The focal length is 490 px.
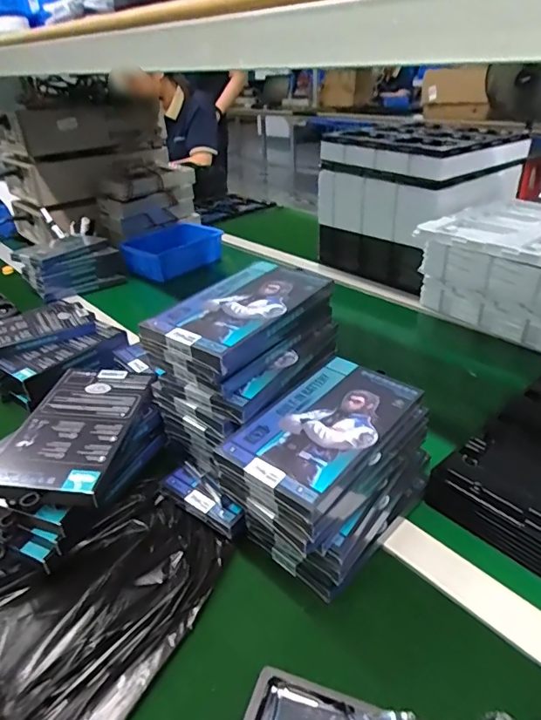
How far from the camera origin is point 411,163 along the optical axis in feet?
2.75

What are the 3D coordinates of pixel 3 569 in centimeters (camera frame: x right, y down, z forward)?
(-23.0, 18.1, 42.4)

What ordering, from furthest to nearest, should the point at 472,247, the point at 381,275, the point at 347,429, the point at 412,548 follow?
the point at 381,275 > the point at 472,247 > the point at 412,548 > the point at 347,429

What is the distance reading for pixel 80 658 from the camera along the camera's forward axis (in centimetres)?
36.6

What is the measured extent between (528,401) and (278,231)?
41.41 inches

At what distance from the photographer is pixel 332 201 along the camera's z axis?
3.259 feet

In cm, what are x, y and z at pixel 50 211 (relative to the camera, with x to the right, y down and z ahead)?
(-47.7, -32.2, 106.1)

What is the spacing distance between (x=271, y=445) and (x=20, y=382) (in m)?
0.42

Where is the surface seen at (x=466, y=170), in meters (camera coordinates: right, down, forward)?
(0.336, -0.326, 0.841)

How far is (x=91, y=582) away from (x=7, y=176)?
1046 millimetres

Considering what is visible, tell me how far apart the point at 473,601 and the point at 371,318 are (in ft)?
2.04

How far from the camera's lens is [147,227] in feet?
3.65

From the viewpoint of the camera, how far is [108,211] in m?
1.07

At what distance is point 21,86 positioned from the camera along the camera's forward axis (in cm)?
113.0

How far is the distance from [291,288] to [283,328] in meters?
0.05

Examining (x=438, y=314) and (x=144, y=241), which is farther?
(x=144, y=241)

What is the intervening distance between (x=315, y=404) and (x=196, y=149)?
156.6cm

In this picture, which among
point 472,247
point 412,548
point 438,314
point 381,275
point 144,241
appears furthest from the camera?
point 144,241

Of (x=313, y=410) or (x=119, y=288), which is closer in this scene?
(x=313, y=410)

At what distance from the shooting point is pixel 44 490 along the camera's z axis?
14.86 inches

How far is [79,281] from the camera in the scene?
0.97 m

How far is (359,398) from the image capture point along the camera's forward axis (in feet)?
1.39

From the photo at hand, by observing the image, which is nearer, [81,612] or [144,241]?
[81,612]
